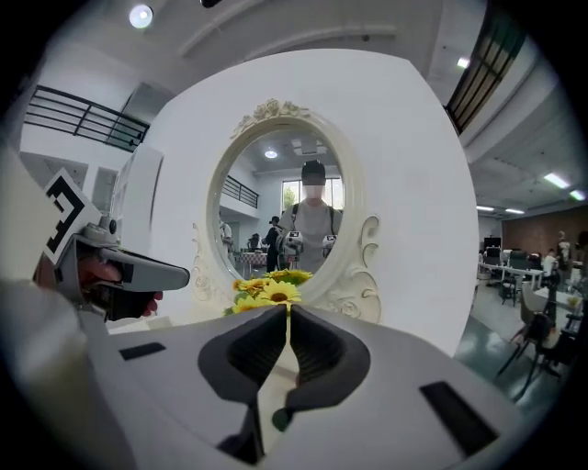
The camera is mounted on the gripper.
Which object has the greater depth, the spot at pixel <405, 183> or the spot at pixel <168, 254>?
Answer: spot at pixel <168, 254>
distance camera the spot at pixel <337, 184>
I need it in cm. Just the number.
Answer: 33.3
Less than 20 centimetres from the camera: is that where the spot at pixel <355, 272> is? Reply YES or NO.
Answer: NO
